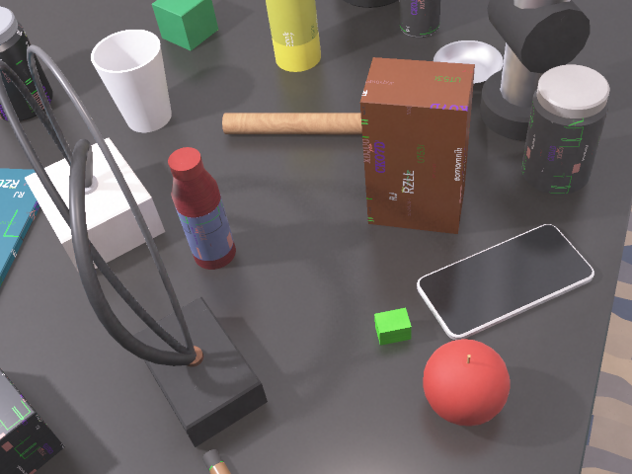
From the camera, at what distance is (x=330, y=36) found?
1003mm

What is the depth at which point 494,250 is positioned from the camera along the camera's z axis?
2.431 ft

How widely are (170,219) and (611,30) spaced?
1.990 feet

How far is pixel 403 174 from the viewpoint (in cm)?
71.8

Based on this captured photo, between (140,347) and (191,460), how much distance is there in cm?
11.5

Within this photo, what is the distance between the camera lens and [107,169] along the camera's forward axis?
0.80 meters

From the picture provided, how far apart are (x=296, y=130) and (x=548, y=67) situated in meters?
0.29

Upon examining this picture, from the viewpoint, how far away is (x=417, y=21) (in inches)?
37.74

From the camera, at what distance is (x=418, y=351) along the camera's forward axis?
687 mm

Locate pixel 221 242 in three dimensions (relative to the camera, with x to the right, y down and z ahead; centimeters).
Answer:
(-9.4, 0.5, 74.6)

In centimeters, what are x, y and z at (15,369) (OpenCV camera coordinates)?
(-28.8, 12.7, 71.7)

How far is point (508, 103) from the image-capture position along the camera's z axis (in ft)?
2.74

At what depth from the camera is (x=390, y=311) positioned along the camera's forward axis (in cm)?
69.1

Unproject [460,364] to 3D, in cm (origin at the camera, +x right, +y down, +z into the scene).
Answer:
(11.6, 10.3, 60.1)

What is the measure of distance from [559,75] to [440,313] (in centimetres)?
25.9

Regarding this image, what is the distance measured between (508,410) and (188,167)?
0.35 m

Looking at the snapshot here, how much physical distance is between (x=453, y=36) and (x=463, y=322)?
17.63 inches

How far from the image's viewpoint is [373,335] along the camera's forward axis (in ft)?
2.30
